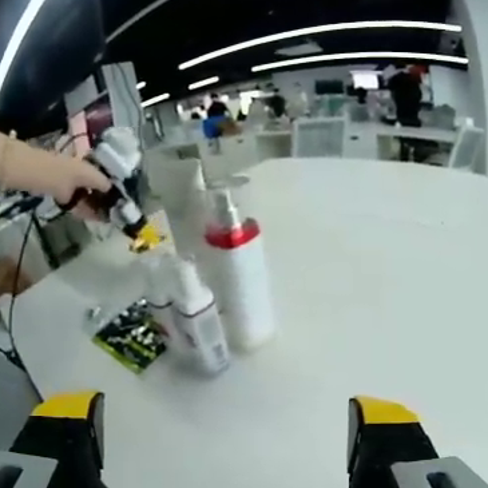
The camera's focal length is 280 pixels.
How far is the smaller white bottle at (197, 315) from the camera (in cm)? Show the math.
Physical span ≈ 3.3 cm
Edge pixels: (177, 322), (217, 310)
Span in pixels = √((217 − 177)² + (322 − 310)²) = 42 px
Depth = focal length × physical span / span in pixels = 280 × 3.3 / 42 = 22.0 cm
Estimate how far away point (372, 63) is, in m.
3.517
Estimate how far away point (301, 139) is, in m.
1.666
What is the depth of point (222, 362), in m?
0.246
